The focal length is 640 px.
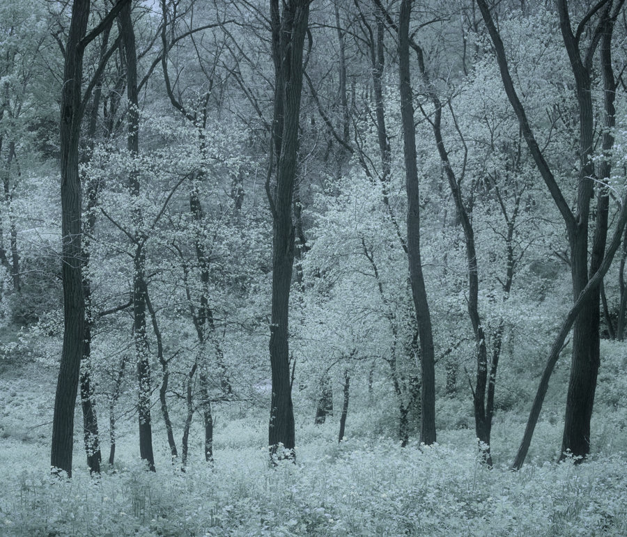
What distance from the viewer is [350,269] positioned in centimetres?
1752

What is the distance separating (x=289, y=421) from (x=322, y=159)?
695 inches

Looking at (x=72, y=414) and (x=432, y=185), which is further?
(x=432, y=185)

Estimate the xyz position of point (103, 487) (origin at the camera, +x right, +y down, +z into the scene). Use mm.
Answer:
(-2296, 2399, 6961)

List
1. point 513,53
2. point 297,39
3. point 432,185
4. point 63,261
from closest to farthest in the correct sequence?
point 63,261 < point 297,39 < point 513,53 < point 432,185

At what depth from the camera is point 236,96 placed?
94.8 feet

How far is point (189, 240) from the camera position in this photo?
15.7 meters

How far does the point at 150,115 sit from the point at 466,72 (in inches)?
612

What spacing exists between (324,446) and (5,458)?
30.0ft

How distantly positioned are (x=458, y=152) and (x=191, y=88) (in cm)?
954

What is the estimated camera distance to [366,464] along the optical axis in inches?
324

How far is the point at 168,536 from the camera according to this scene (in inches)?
224

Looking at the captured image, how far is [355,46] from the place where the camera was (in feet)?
88.9

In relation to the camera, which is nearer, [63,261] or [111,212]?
[63,261]

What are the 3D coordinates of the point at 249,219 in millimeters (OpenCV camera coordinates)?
(-1703, -1289, 16828)

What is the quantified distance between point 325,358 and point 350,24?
1139 centimetres

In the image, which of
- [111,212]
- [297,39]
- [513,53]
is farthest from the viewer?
[513,53]

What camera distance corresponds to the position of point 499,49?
12391 millimetres

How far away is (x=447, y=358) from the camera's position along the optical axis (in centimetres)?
1723

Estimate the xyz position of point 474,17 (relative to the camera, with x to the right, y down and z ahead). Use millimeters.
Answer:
(6545, -10250, 25953)

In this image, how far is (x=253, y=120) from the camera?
58.1 feet

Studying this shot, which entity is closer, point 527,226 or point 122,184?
point 122,184

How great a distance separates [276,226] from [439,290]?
659cm
